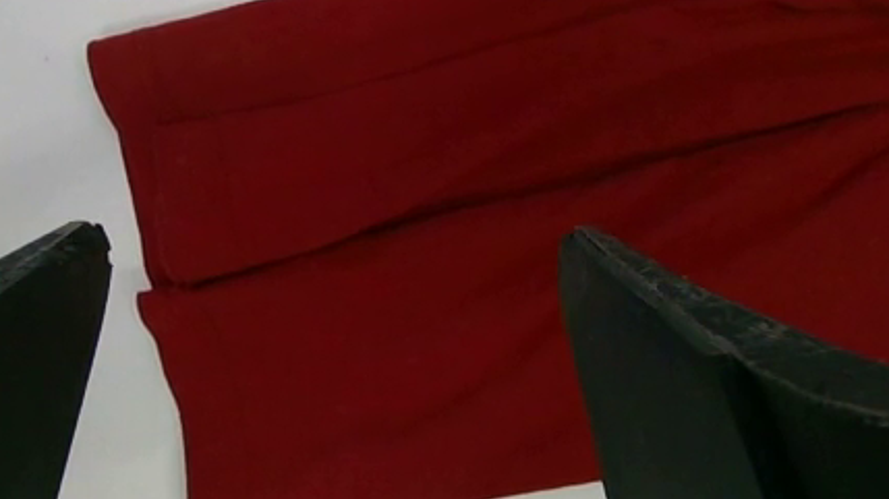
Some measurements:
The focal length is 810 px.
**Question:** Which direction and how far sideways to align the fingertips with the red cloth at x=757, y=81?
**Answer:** Right 14.1 centimeters.

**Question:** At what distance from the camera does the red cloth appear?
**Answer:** 27.6 centimeters.

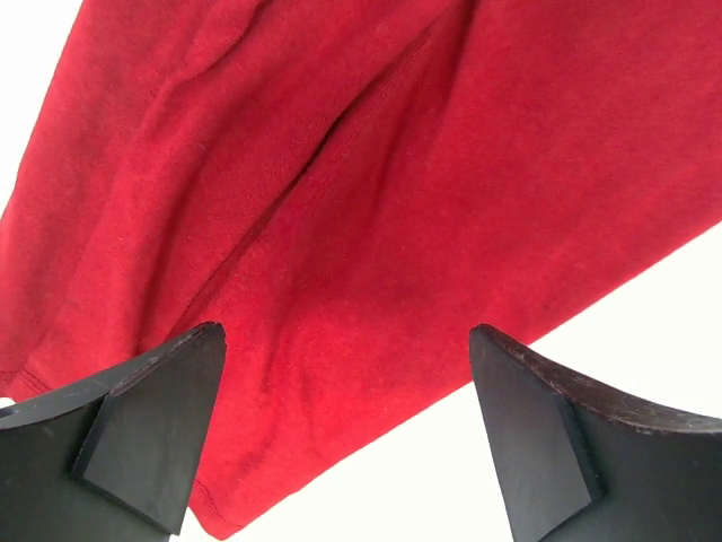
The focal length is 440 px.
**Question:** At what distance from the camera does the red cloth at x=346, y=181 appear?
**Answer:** 15.7 centimeters.

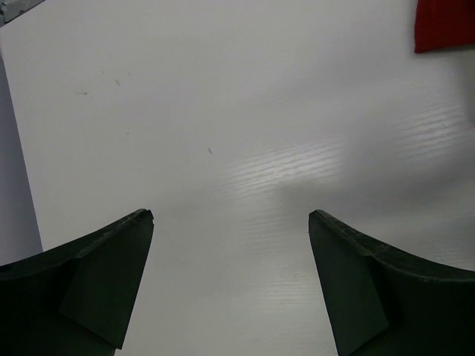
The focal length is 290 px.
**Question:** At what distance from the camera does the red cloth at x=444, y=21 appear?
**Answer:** 21.8 centimeters.

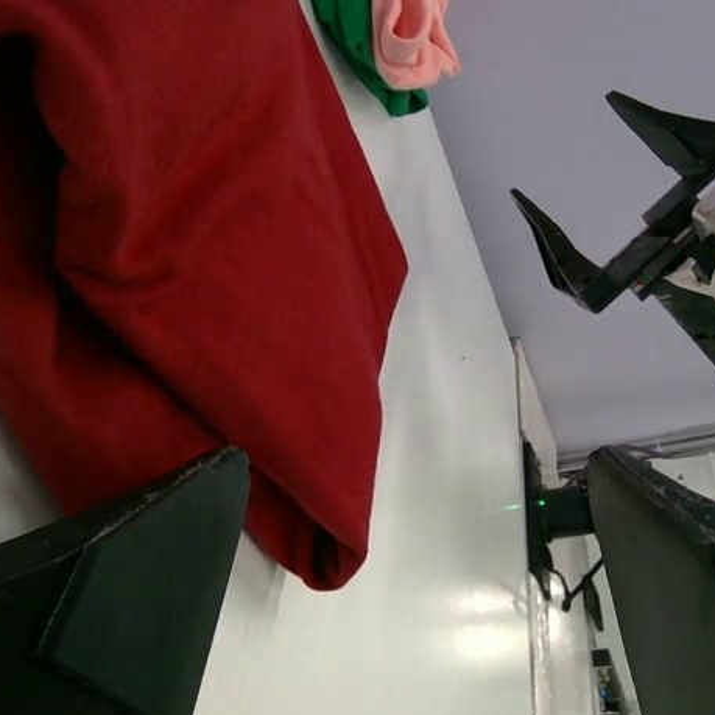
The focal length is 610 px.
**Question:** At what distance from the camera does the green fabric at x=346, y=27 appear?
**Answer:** 36.8 centimeters.

